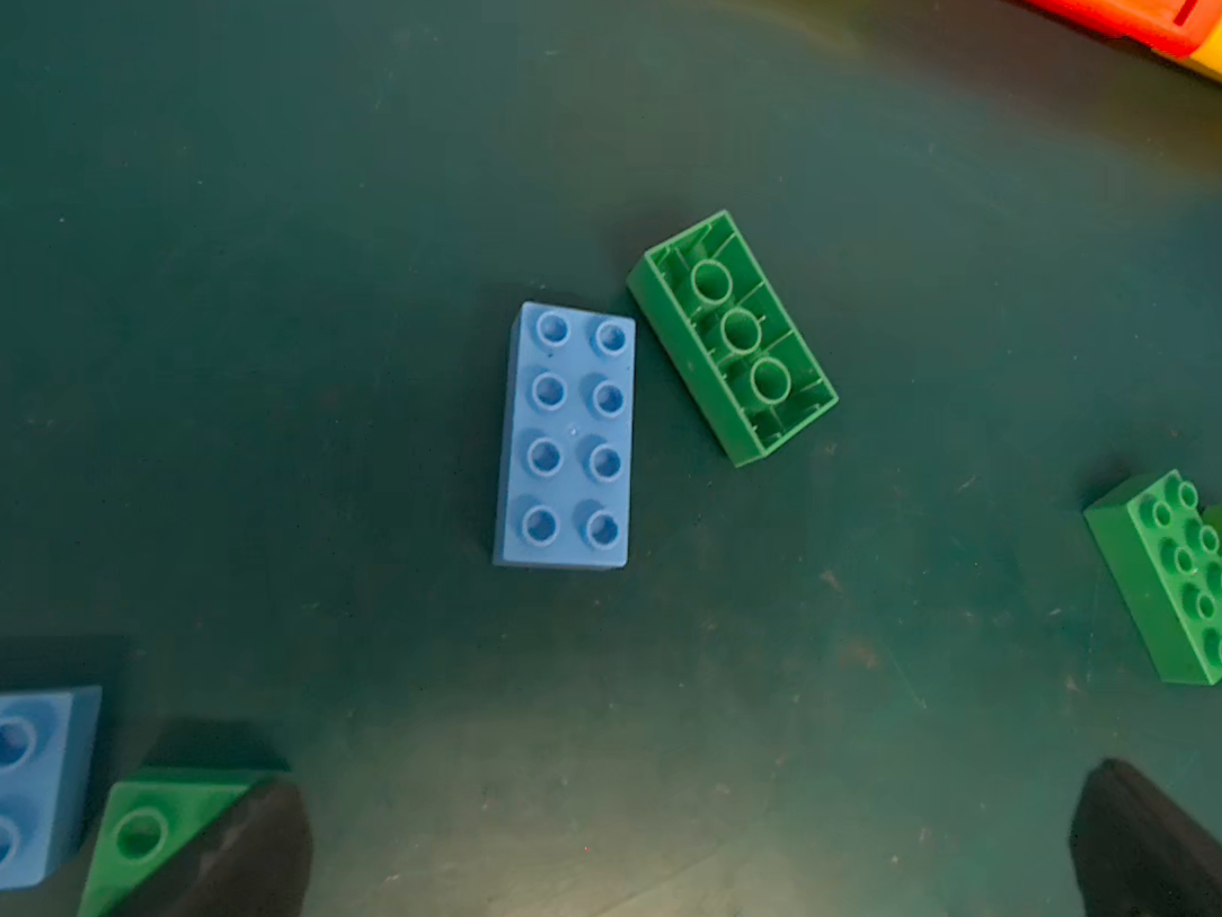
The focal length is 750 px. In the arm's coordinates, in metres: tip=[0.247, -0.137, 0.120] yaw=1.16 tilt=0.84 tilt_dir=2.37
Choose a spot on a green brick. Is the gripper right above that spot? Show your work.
Green brick: pixel (701, 290)
Spot straight below the gripper: (510, 711)
Error right in the picture ≈ 0.048 m
Error up in the picture ≈ 0.108 m
Picture right, in the arm's axes = (cos(yaw), sin(yaw)) = (cos(1.16), sin(1.16)) = (0.399, 0.917)
Picture up, in the arm's axes = (-sin(yaw), cos(yaw)) = (-0.917, 0.399)
Move = error right × picture right + error up × picture up = 0.048 × (0.399, 0.917) + 0.108 × (-0.917, 0.399) = (-0.080, 0.087) m
Goal = tip + move = (0.247, -0.137) + (-0.080, 0.087) = (0.167, -0.050) m
Length of the move = √((-0.080)² + 0.087²) = 0.118 m
Lined up (within 0.02 m)? 0.118 ≥ 0.02, so no
